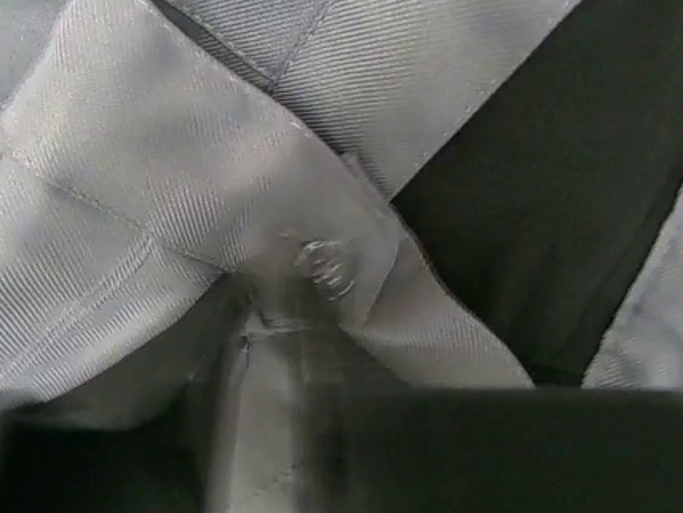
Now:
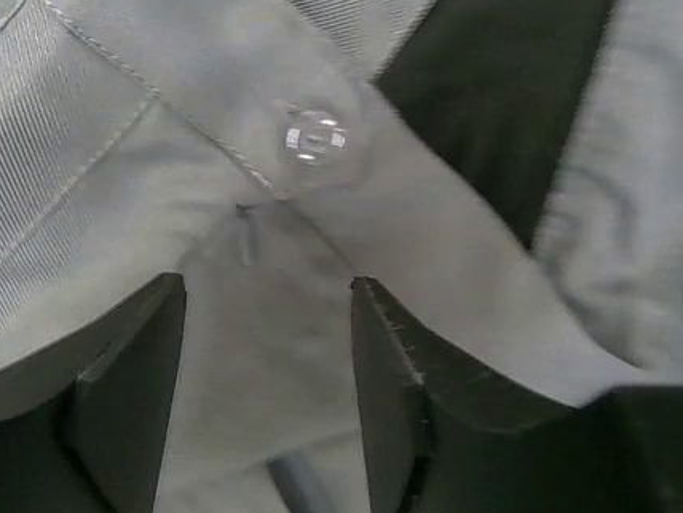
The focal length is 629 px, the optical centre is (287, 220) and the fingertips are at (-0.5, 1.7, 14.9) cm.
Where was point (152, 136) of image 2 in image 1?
[152, 275]
